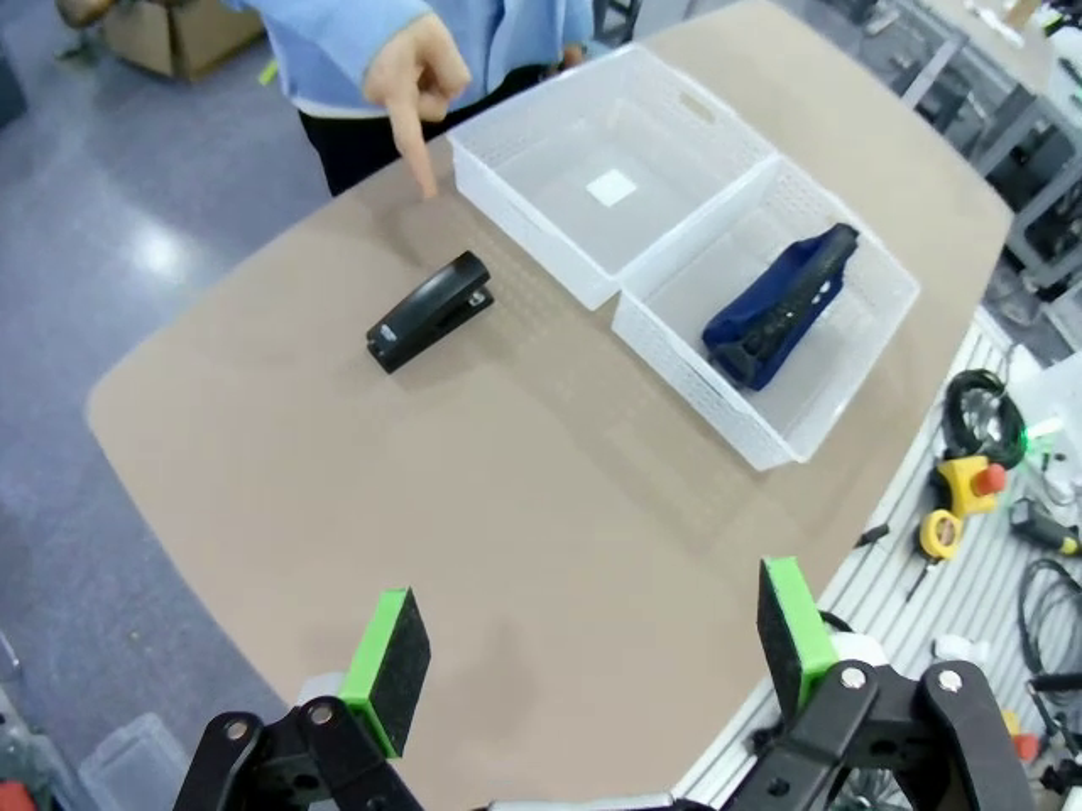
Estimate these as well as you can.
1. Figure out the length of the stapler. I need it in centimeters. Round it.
12 cm
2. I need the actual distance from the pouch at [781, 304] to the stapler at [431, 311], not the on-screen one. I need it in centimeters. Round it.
29 cm
